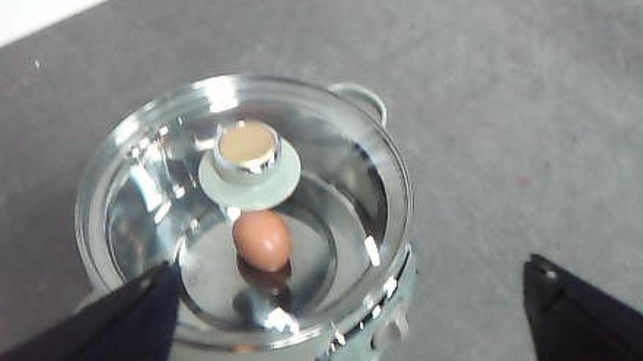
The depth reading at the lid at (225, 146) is forty-five centimetres.
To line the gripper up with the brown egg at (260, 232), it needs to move seven centimetres left.
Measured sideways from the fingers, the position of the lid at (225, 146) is eight centimetres left.
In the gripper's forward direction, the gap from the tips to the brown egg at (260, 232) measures thirty-six centimetres.
